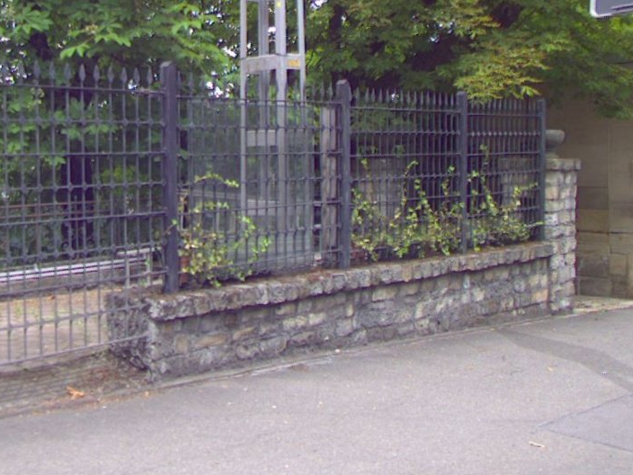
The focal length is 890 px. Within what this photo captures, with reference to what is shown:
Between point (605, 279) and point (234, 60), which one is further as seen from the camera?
point (605, 279)

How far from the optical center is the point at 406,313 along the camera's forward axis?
852 cm

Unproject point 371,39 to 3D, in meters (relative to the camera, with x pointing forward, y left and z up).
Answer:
(11.61, -0.65, 2.39)

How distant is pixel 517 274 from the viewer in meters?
10.3

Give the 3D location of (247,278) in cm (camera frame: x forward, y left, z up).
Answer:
(678, 53, -30)

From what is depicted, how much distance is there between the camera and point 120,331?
6164 millimetres

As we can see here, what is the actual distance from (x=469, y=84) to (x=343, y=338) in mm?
3775

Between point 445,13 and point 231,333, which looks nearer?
point 231,333

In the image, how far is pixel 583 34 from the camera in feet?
41.8

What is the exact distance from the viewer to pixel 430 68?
40.9 feet

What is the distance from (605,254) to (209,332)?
342 inches

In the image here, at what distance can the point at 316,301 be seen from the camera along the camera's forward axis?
7366mm

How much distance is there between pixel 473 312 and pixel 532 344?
0.90 meters

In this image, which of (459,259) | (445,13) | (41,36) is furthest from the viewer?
(445,13)

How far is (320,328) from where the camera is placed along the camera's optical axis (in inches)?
294

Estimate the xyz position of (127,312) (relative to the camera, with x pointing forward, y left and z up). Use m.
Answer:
(6.06, 1.29, -0.50)

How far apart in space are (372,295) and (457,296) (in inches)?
58.7

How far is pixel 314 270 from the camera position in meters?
7.54

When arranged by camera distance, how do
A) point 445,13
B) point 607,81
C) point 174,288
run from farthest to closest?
point 607,81 → point 445,13 → point 174,288

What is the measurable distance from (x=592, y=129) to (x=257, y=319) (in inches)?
331

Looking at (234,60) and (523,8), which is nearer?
(234,60)

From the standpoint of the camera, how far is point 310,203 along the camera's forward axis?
7502 mm

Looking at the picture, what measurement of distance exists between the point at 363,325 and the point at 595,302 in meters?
5.63
